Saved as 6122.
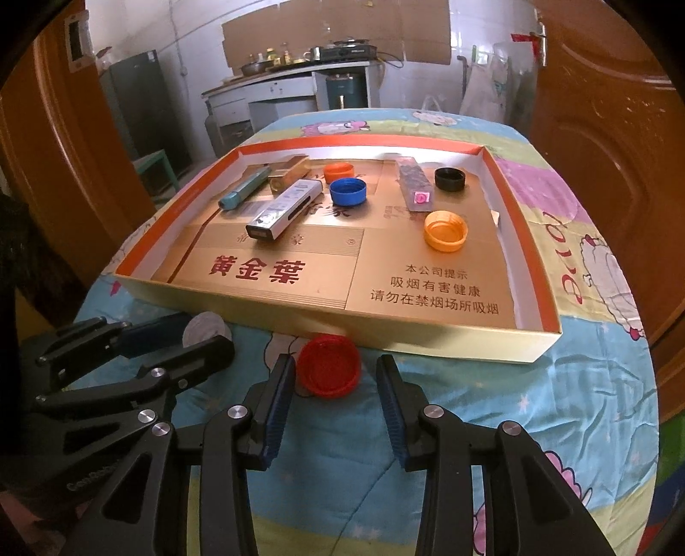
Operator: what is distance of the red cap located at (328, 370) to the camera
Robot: Approximately 125 mm
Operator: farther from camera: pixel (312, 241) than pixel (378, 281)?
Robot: Yep
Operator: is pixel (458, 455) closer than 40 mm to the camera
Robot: Nope
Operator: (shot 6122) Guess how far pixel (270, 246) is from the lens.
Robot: Approximately 189 mm
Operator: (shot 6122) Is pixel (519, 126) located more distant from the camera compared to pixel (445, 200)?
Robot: Yep
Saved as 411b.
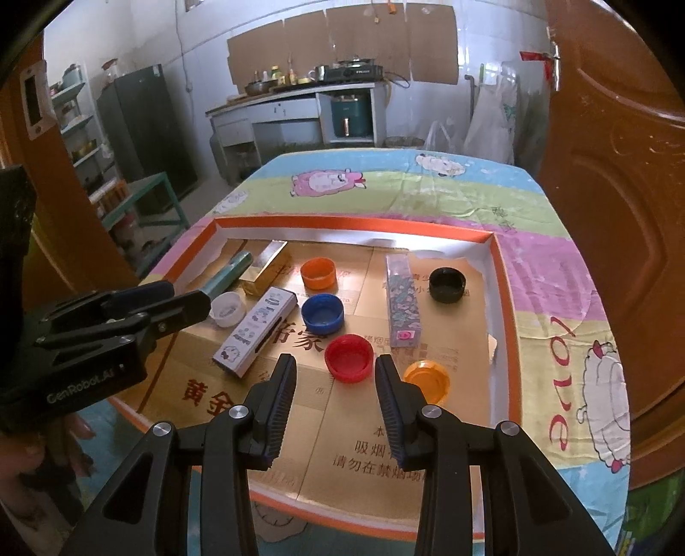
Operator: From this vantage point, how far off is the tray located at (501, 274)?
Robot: Approximately 174 mm
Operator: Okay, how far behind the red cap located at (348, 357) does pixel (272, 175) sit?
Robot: Approximately 272 mm
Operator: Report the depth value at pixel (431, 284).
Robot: Approximately 196 mm
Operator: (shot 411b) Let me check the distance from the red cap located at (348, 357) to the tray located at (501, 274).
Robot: Approximately 131 mm
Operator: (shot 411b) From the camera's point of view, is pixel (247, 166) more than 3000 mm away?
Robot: Nope
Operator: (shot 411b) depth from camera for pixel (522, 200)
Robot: Approximately 303 mm
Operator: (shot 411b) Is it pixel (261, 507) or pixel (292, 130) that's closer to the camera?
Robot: Pixel (261, 507)
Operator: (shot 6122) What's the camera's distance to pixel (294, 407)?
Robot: Approximately 119 mm
